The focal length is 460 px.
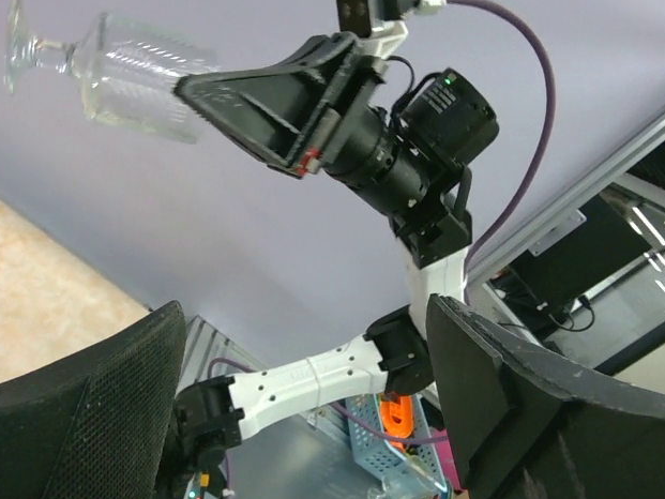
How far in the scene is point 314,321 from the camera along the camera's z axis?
88.4cm

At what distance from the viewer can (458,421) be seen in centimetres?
12.0

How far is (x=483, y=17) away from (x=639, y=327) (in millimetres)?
4524

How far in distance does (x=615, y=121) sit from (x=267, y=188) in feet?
1.817

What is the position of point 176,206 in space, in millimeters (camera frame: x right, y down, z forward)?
(-269, -74, 783)

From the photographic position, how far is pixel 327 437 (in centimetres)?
90.8

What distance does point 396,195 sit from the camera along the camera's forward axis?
1.231 ft

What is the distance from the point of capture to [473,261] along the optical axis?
2.731ft

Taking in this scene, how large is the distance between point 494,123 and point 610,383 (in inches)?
12.70

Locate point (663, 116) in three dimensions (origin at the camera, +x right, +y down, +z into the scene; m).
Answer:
(0.496, -0.200, 0.710)

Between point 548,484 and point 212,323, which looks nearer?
point 548,484

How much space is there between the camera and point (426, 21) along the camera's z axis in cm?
65.8

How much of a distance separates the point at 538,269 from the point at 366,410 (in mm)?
441

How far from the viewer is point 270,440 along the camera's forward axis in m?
0.782

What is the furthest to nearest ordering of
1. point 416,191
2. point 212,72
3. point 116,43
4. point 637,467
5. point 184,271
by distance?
1. point 184,271
2. point 416,191
3. point 212,72
4. point 116,43
5. point 637,467

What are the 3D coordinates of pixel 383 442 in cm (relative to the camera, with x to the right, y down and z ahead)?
(9.6, 36.6, 87.9)

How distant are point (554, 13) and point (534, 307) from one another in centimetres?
52.8

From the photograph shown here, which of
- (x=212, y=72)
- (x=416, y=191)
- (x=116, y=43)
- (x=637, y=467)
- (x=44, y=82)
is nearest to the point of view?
(x=637, y=467)

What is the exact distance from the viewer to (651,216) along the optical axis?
4.599 m

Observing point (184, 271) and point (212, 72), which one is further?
point (184, 271)

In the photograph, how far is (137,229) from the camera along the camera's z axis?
0.799 m

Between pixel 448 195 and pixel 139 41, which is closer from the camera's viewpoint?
pixel 139 41

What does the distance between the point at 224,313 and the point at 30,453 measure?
833 mm
